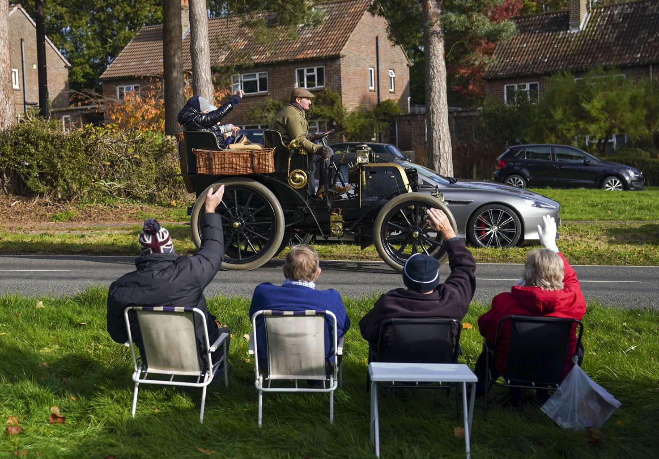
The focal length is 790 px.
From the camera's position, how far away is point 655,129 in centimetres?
3076

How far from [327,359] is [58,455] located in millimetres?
1628

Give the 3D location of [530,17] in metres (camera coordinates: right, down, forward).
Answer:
(10.68, -11.27, 42.15)

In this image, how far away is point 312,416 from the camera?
490cm

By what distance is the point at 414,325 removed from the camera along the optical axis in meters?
4.78

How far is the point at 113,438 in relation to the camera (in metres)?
4.59

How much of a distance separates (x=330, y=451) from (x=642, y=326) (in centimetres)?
371

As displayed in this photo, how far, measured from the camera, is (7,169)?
1914 cm

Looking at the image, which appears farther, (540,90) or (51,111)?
(540,90)

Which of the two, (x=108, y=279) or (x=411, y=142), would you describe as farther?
(x=411, y=142)

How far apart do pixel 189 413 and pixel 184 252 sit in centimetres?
795

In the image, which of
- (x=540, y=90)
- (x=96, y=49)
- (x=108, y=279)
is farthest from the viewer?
(x=96, y=49)

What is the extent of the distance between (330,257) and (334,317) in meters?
7.92

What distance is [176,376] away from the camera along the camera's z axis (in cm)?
542

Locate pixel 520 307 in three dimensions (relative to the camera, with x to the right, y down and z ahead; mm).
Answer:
(1205, 489, 4995)

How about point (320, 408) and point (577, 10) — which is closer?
point (320, 408)

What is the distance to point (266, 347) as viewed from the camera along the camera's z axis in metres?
4.87

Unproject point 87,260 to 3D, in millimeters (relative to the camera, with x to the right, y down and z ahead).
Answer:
(-3782, 485, 12328)

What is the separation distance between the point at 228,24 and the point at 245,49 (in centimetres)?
394

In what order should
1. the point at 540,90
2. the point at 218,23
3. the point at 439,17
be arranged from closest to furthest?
the point at 439,17 < the point at 540,90 < the point at 218,23

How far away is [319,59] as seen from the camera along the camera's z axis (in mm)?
41931

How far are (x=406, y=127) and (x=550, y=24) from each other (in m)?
9.08

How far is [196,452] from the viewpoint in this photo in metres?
4.38
